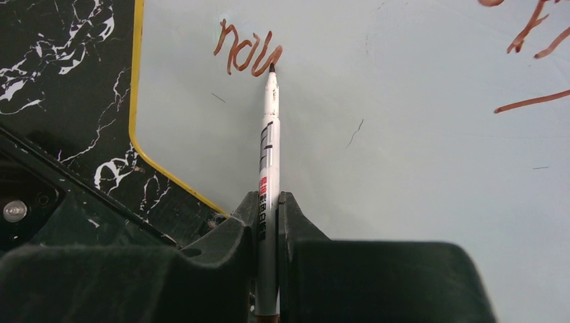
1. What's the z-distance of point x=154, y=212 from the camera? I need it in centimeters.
28.0
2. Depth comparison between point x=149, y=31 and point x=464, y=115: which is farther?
point x=149, y=31
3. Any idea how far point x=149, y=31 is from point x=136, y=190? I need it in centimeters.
16.0
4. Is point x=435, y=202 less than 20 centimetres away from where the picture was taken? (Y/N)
Y
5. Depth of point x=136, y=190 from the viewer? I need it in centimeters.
28.1
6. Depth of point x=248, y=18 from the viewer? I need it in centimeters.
14.7
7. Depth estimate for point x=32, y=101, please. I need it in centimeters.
28.3
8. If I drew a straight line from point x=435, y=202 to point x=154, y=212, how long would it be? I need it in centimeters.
24.3
